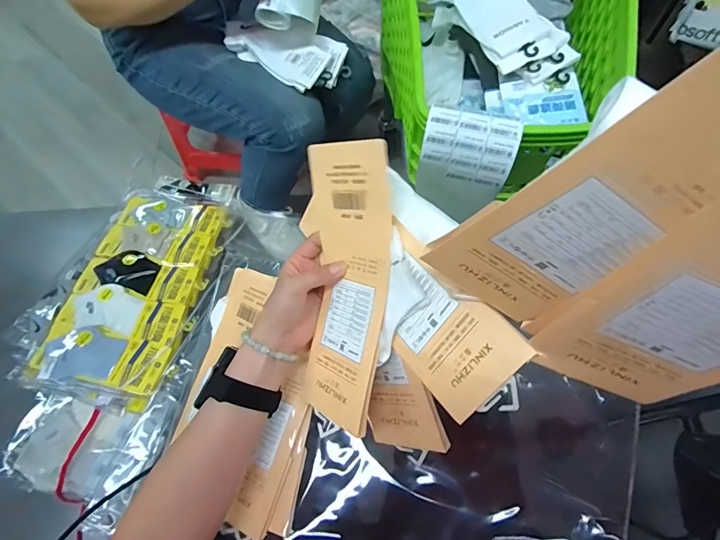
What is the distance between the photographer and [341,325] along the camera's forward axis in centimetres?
39.5

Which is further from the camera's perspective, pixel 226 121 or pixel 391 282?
pixel 226 121

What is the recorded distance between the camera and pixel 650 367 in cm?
25.2

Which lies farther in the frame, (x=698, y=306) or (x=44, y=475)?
(x=44, y=475)

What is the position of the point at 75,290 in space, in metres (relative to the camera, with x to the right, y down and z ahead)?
(-0.565, 0.041, 0.825)

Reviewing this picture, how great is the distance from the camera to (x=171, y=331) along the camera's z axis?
2.619 feet

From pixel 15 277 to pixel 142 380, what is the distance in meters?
0.921

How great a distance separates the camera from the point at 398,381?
15.00 inches

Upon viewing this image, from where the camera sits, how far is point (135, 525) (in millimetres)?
343

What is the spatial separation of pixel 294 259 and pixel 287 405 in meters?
0.157

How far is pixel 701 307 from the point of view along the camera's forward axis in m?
0.195

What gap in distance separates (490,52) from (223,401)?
529mm

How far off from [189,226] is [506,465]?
2.665 ft

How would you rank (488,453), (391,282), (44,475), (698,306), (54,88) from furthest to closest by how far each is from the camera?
(54,88) > (44,475) > (488,453) > (391,282) > (698,306)

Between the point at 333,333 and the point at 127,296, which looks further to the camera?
the point at 127,296

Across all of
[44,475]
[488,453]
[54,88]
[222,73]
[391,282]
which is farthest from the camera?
[54,88]

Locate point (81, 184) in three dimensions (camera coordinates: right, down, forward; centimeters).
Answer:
(-92.9, -28.4, 138.9)

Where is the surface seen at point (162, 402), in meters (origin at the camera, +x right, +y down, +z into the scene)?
(-0.357, 0.240, 0.751)

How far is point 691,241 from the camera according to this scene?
177mm

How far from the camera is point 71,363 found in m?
0.780

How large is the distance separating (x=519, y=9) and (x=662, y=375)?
0.501 m

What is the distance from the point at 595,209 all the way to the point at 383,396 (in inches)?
10.71

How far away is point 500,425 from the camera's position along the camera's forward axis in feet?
1.282
